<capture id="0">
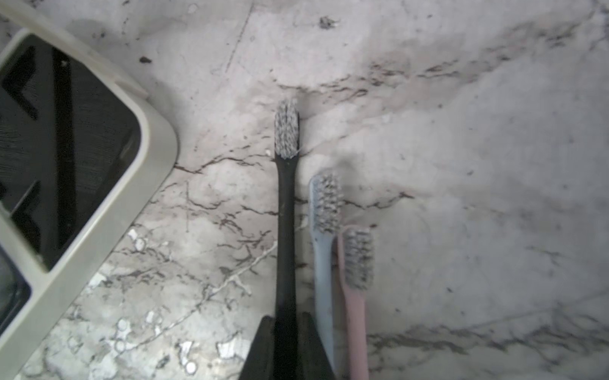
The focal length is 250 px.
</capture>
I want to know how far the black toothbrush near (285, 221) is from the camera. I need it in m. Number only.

0.098

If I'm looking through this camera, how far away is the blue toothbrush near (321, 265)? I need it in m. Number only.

0.094

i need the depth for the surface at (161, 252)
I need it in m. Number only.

0.106

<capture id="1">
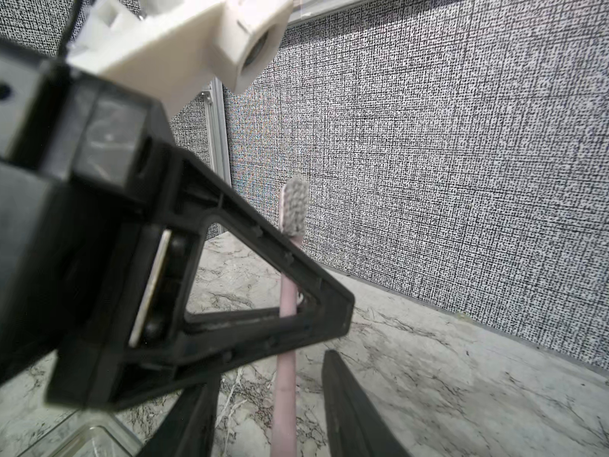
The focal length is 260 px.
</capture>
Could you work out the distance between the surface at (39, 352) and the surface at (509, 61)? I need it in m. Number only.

0.491

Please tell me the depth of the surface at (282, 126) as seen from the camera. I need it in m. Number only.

0.587

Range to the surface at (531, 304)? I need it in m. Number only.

0.408

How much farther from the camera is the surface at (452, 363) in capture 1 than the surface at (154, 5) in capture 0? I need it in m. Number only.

0.268

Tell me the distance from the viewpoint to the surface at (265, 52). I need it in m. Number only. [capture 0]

0.112

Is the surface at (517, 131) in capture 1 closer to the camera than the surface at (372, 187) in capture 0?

no

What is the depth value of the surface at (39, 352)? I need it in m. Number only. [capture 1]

0.049

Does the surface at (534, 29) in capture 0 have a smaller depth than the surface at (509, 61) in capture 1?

yes

